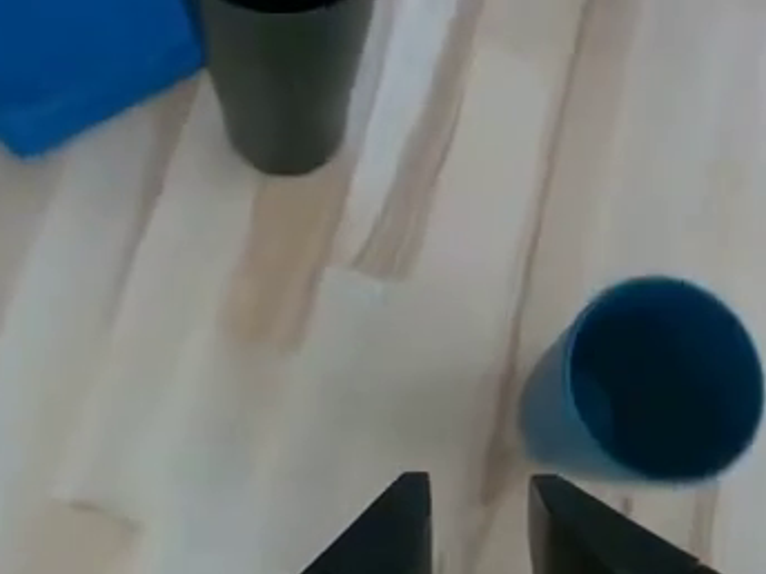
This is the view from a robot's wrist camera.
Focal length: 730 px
Q1. Assuming the camera doesn't move, which way should the dark blue cup located at 642,394 be pushed sideways so it sits in the horizontal centre of the image?
1: left
2: right
A1. 1

Q2. Which direction should the gripper move sideways to give the black cup located at 286,27 a wide berth?
1: left
2: right
A2. 2

Q3. When the black cup located at 286,27 is moved to the dark blue cup located at 642,394, is the motion up or down in the image?
1: down
2: up
A3. 1

